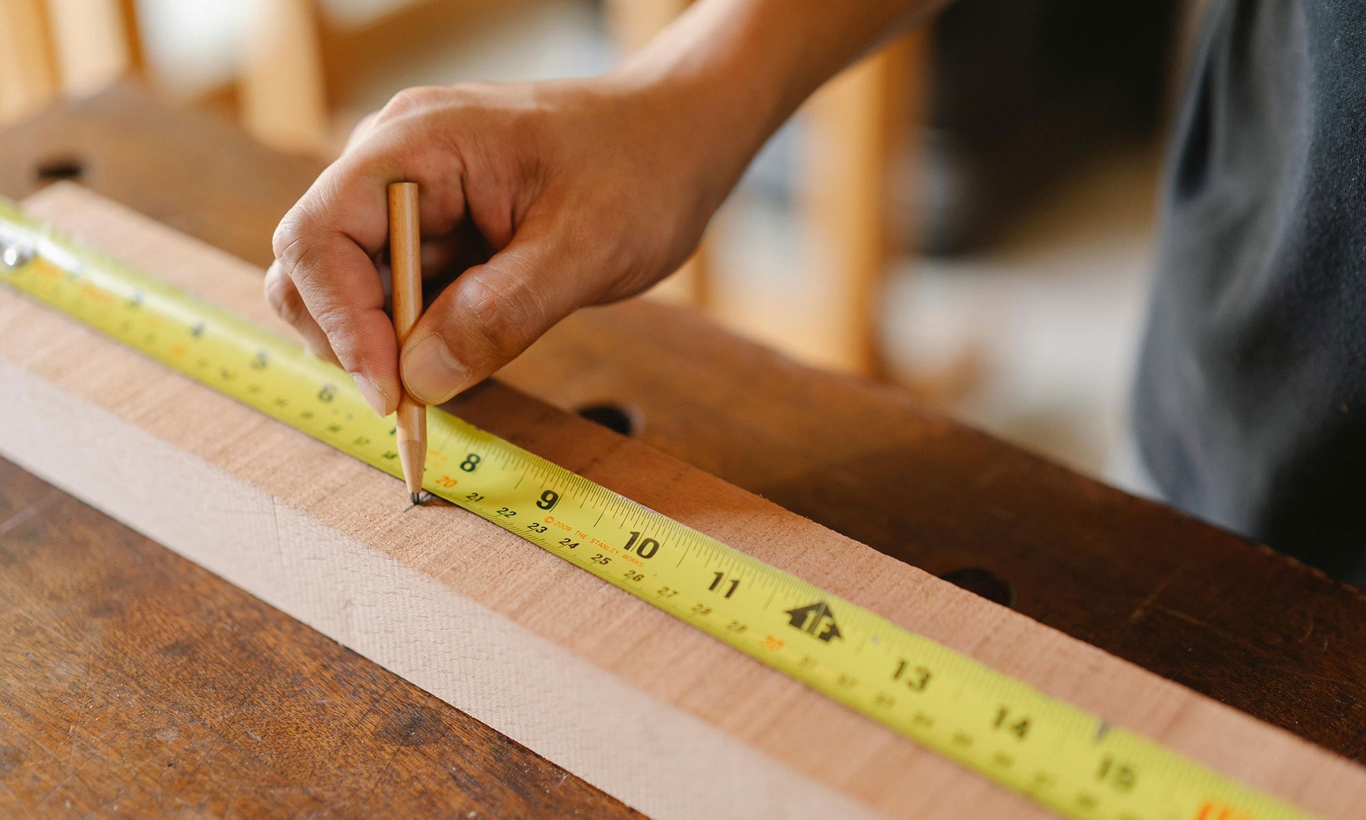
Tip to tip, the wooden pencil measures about 8.4 cm.
